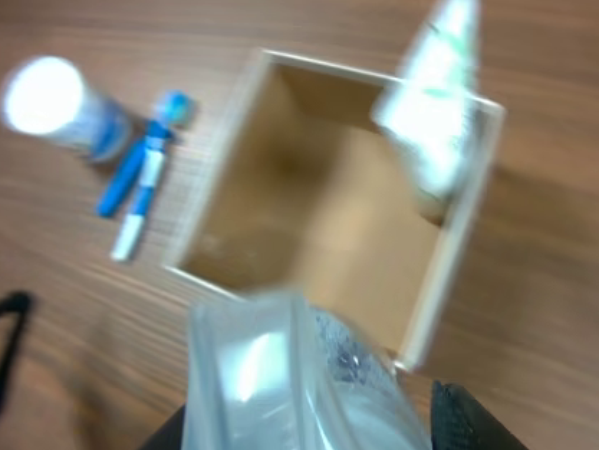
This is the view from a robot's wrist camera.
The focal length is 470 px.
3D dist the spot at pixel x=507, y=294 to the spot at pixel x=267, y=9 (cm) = 39
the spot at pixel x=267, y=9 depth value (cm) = 52
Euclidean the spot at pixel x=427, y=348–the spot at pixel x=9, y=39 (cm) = 64
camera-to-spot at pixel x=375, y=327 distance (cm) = 39
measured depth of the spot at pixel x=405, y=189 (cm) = 41
